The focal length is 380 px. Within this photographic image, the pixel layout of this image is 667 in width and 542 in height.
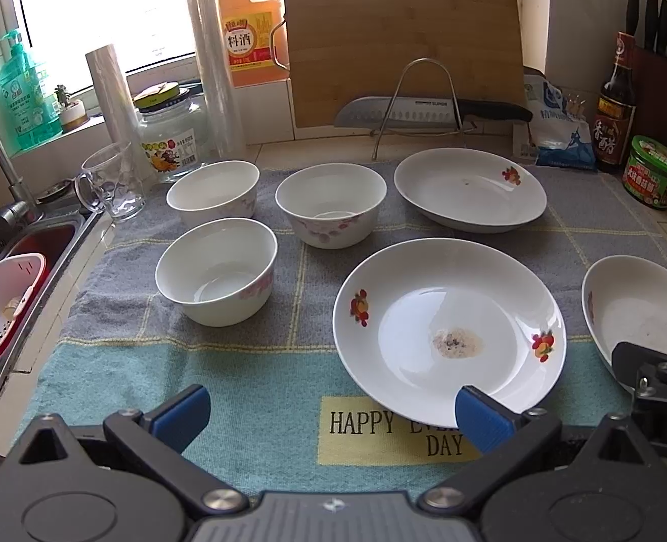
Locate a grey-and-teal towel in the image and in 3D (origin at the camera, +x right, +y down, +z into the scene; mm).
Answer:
[247,395], at (-66, 94, 271)

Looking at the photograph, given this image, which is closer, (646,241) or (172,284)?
(172,284)

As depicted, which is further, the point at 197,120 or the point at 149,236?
the point at 197,120

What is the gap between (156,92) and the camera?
457mm

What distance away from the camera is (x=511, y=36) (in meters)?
0.452

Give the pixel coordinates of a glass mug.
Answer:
(110,182)

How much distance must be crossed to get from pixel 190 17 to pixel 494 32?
0.440 meters

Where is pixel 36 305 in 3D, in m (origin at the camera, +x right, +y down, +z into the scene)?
(-0.371, 0.035, 0.363)

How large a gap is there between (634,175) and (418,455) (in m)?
0.531

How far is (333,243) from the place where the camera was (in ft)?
1.204

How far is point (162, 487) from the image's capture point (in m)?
0.058

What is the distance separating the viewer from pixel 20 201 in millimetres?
515

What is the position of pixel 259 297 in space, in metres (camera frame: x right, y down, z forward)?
(-0.060, 0.021, 0.304)

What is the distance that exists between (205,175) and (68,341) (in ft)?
0.843

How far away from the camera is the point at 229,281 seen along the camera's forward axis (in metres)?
0.352

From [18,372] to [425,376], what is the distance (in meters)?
0.422

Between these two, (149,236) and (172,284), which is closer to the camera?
(172,284)

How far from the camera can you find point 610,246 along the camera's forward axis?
0.361 m

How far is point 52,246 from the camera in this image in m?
0.491
